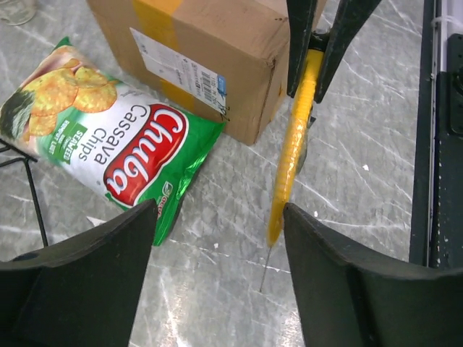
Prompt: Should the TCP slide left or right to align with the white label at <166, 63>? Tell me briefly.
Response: Relative to my fingers, the white label at <166, 63> is on my left.

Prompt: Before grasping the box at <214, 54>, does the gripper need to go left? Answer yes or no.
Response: yes

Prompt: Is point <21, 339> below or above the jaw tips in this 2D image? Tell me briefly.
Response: Point <21, 339> appears below the jaw tips in the 2D image.

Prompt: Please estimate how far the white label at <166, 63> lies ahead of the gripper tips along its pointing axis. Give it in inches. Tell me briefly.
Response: The approach depth from the fingertips to the white label at <166, 63> is about 9.5 in.

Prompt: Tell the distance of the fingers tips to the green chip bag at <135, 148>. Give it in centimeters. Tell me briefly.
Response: Straight-line range from the fingertips to the green chip bag at <135, 148>: 20.8 cm.

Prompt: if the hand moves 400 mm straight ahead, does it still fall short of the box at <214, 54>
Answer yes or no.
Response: no

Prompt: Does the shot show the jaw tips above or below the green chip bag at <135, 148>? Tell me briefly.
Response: The jaw tips appear below the green chip bag at <135, 148> in the shot.

